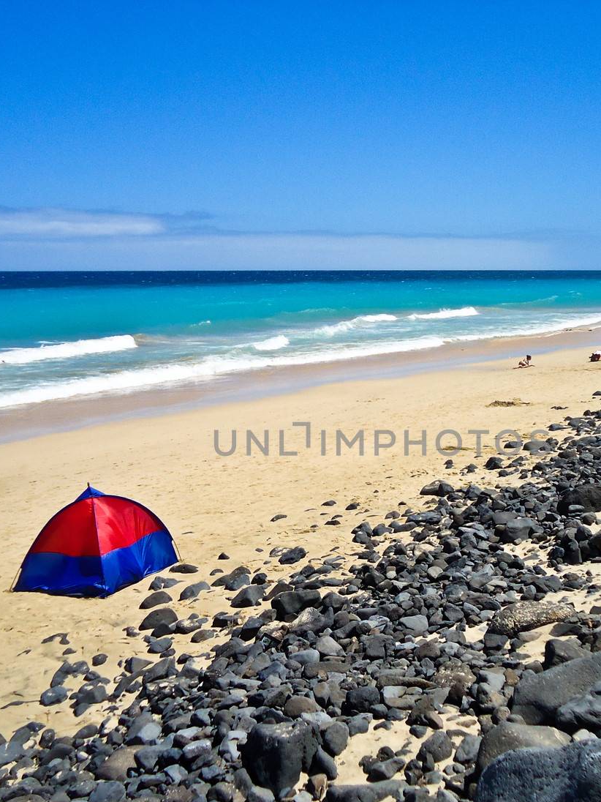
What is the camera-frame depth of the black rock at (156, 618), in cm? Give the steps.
Edge pixels: (139, 625), (177, 616)
Real size parallel to the image plane ≈ 40.2 cm
Size in pixels = √((177 − 139)² + (625 − 616)²) = 39 px
Focal length ≈ 720 px
Depth = focal length × real size / size in pixels = 720 × 40.2 / 39 = 742.2 cm
